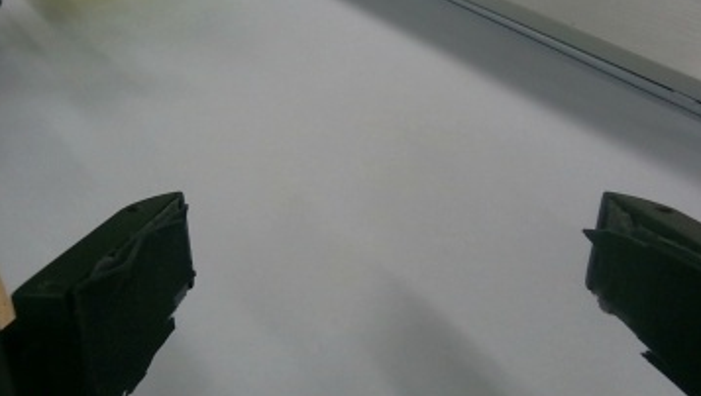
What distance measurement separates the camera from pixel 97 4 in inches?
11.35

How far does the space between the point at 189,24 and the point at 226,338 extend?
8.05 inches

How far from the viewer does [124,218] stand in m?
0.078

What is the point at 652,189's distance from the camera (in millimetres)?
177

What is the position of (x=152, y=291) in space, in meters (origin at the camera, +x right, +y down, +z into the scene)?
(-0.035, 0.016, 0.075)

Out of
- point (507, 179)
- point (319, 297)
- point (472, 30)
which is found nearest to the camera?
point (319, 297)

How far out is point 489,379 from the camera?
0.143 m

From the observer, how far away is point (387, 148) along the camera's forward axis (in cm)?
20.0

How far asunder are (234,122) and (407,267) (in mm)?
116

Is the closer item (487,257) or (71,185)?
(487,257)

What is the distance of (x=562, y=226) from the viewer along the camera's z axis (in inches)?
6.75

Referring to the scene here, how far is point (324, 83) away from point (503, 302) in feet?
0.464

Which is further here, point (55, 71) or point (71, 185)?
point (55, 71)

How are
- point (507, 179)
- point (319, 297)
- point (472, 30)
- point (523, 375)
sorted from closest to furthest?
point (523, 375), point (319, 297), point (507, 179), point (472, 30)

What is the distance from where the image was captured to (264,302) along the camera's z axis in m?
0.164

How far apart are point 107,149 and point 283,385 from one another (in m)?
0.149

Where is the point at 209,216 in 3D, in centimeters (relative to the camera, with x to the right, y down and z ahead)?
(-6.2, 0.8, 18.7)

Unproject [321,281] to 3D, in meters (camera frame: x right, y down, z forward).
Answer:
(-0.011, 0.032, 0.167)

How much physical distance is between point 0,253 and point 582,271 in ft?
0.787

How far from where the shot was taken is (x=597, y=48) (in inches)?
8.24

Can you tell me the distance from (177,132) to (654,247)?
0.673 feet

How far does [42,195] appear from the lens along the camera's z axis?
201 millimetres

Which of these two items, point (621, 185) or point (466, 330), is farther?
point (621, 185)
